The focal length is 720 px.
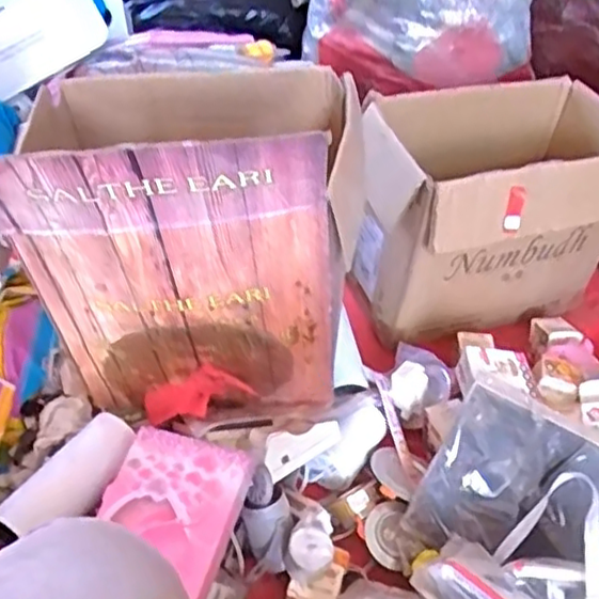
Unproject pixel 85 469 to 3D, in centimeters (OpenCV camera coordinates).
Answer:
(-25.4, 20.2, 85.2)

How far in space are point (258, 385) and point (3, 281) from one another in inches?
18.05

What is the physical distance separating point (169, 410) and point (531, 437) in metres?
0.42

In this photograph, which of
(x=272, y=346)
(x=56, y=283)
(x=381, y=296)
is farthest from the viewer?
(x=381, y=296)

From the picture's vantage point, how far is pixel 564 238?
106.5cm

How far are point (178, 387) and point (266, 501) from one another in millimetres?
171

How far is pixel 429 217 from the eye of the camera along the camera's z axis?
0.93 metres

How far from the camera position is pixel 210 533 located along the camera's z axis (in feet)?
2.47

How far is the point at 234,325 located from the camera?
2.538 feet

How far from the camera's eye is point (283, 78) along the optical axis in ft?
2.61

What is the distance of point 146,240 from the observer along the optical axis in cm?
65.2

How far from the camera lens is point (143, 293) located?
71.5cm

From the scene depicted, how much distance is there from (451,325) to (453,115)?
320 mm

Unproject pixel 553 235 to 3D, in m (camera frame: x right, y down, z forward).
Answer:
(0.364, -0.092, 1.044)

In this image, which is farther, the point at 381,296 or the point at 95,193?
the point at 381,296

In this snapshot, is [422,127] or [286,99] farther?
[422,127]

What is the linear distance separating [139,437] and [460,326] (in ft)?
1.77

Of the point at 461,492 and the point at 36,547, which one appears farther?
the point at 461,492

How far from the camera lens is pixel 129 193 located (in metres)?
0.60

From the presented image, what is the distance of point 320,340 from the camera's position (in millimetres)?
830

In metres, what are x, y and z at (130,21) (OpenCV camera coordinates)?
(-0.338, -0.556, 1.441)

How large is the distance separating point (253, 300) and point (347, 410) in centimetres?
25.3

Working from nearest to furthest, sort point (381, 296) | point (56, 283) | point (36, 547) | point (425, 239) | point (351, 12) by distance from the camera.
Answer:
point (36, 547)
point (56, 283)
point (425, 239)
point (381, 296)
point (351, 12)
